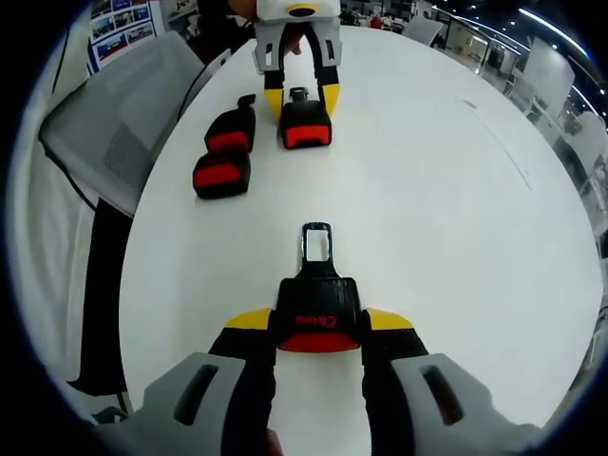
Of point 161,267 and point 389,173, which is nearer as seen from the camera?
point 161,267

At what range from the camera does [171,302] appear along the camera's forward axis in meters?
0.129

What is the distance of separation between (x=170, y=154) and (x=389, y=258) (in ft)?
0.970

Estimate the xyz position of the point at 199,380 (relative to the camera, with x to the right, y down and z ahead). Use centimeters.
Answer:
(-3.6, 5.1, 4.4)

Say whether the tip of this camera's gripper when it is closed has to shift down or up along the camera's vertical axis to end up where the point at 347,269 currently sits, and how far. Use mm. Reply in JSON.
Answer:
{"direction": "up", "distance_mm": 30}

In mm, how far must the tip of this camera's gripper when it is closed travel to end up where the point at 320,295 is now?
22

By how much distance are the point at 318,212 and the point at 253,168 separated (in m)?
0.086

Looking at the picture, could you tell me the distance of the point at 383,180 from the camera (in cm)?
18.8

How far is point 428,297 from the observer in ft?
0.432

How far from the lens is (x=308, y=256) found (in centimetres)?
14.6

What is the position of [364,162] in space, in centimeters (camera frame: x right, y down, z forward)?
(5.9, -6.8, 20.0)

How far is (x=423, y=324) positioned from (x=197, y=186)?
0.221m

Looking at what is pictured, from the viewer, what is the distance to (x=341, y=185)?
184 mm

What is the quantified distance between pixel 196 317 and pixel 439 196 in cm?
25.3

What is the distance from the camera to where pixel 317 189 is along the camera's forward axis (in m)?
0.182

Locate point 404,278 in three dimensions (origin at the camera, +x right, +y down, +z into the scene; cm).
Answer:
(7.4, 4.0, 14.0)

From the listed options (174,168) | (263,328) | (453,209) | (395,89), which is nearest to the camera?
(263,328)

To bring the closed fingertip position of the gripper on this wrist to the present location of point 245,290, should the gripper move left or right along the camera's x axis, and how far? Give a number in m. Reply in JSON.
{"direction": "left", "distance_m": 0.050}

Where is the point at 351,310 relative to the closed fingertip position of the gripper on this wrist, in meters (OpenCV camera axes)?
(0.022, -0.012, -0.015)

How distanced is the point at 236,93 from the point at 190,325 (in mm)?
366

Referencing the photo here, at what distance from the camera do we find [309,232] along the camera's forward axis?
157mm

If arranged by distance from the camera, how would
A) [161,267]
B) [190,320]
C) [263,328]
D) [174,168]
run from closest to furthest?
[263,328]
[190,320]
[161,267]
[174,168]

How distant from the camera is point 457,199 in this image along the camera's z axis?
0.586ft

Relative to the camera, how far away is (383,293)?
0.136 meters

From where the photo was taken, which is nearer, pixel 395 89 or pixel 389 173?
pixel 389 173

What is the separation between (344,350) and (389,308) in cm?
4.8

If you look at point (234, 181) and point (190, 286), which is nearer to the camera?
point (190, 286)
